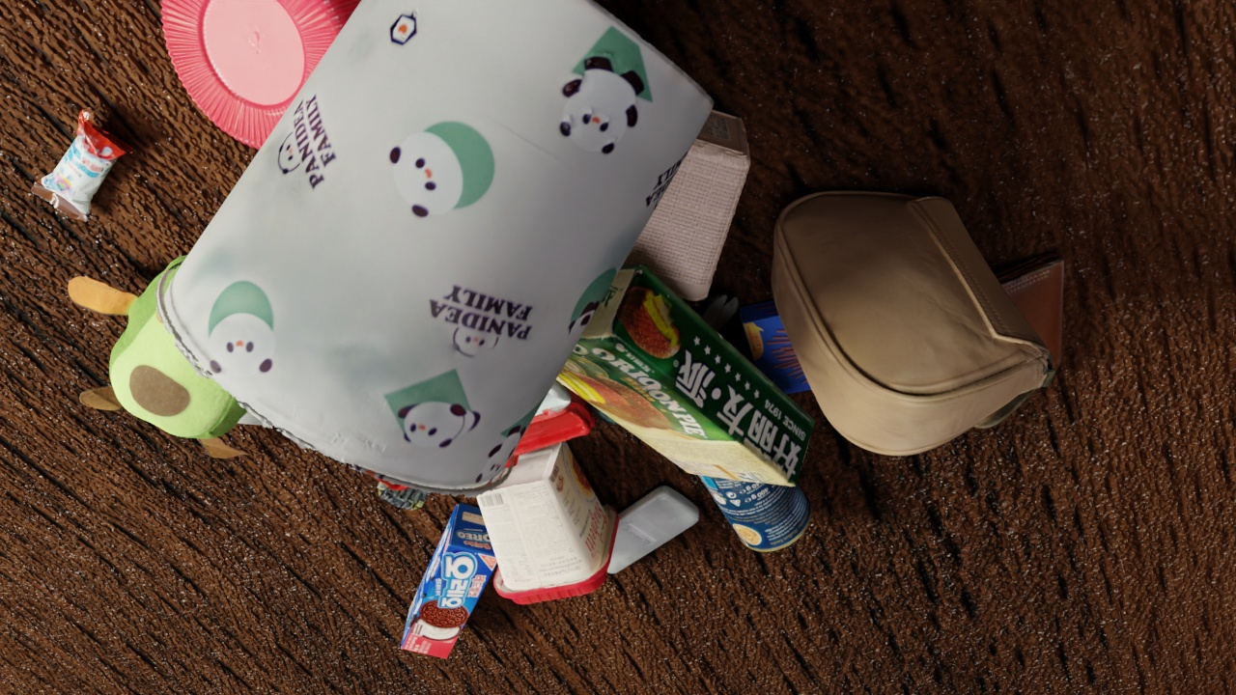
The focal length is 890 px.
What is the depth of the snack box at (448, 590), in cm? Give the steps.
Edge pixels: (478, 508), (413, 652)
Actual size ≈ 17.0 cm
Apparent size = √((478 − 413)² + (652 − 508)²) = 158 px
Depth = focal length × actual size ÷ apparent size = 890 × 17.0 ÷ 158 = 95.8 cm
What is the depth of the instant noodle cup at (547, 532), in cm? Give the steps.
Edge pixels: (547, 448), (547, 600)
Actual size ≈ 14.5 cm
Apparent size = 600 − 448 = 152 px
Depth = focal length × actual size ÷ apparent size = 890 × 14.5 ÷ 152 = 84.9 cm
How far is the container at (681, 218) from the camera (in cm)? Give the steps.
Edge pixels: (743, 122), (663, 280)
Actual size ≈ 12.5 cm
Apparent size = √((743 − 663)² + (280 − 122)²) = 177 px
Depth = focal length × actual size ÷ apparent size = 890 × 12.5 ÷ 177 = 62.9 cm
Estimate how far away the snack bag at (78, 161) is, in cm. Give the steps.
Edge pixels: (106, 131), (56, 208)
Actual size ≈ 7.1 cm
Apparent size = √((106 − 56)² + (208 − 131)²) = 92 px
Depth = focal length × actual size ÷ apparent size = 890 × 7.1 ÷ 92 = 68.7 cm
